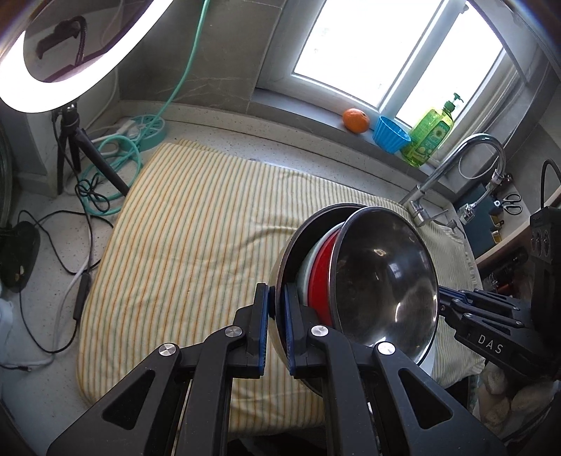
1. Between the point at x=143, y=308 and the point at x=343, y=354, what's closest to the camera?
The point at x=343, y=354
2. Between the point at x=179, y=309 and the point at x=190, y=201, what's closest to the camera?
The point at x=179, y=309
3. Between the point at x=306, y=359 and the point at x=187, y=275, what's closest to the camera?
The point at x=306, y=359
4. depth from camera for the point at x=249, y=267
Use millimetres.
274 millimetres
